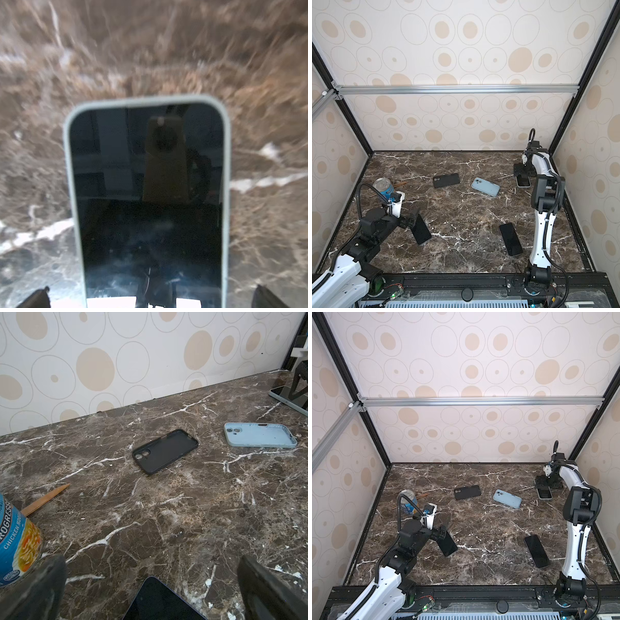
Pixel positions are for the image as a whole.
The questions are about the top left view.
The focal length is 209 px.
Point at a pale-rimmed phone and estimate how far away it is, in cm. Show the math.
Pixel: (150, 206)
Edges: (75, 231), (229, 231)
Apparent size = 229 - 75 = 154 px
Actual size ≈ 8.2 cm
Depth = focal length × actual size / apparent size = 209 × 8.2 / 154 = 11.1 cm
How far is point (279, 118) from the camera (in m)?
0.100
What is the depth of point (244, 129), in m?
0.101
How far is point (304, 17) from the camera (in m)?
0.092
